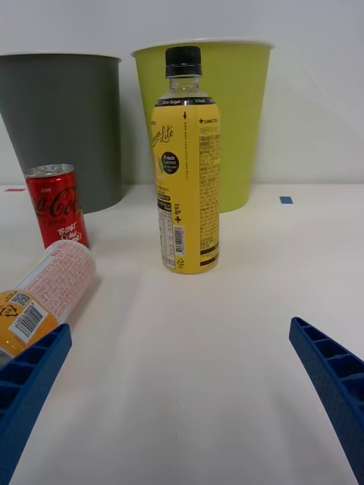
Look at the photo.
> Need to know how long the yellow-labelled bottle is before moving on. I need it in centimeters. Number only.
20.5
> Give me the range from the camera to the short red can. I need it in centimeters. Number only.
31.5
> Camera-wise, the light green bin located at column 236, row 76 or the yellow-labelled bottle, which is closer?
yellow-labelled bottle
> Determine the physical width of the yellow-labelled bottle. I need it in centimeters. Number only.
5.9
